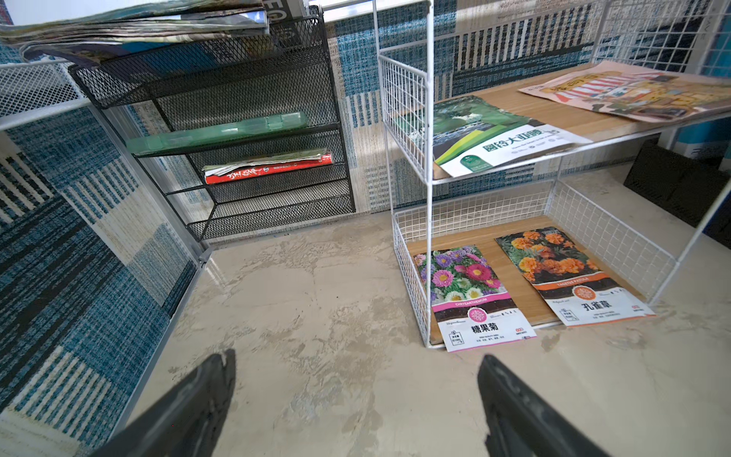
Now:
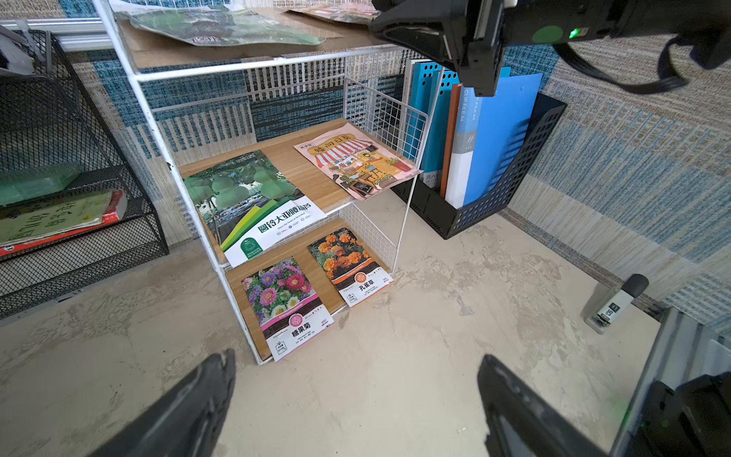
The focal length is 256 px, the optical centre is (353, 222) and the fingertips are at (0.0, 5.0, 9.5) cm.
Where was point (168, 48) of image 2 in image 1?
out of view
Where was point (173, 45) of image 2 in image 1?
out of view
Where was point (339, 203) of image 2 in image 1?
[612, 132]
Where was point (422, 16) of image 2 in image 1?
out of view
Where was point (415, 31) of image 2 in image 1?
out of view
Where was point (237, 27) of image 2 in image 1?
out of view
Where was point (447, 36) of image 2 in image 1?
out of view
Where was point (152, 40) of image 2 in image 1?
out of view
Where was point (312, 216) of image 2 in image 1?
[567, 139]
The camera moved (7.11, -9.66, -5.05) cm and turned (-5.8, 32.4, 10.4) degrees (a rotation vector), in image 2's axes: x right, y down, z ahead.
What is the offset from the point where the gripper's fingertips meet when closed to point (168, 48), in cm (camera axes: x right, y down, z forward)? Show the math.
Match in image 1: out of view, so can't triangulate
Estimated depth: about 15.3 cm
Right of the camera: about -11.1 cm
Down from the camera: about -9.8 cm
From the fingertips = (right, down, depth) - fingertips = (-11.1, -9.8, 15.3) - (0.0, 5.0, 9.5) = (-11.1, -14.8, 5.8) cm
Is that point where the fingertips would close? no
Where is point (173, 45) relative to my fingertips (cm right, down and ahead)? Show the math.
Match in image 1: out of view, so can't triangulate
Estimated depth: about 15.6 cm
Right of the camera: about -11.0 cm
Down from the camera: about -10.1 cm
From the fingertips = (right, down, depth) - fingertips = (-11.0, -10.1, 15.6) - (0.0, 5.0, 9.5) = (-11.0, -15.1, 6.1) cm
Is that point where the fingertips would close? no
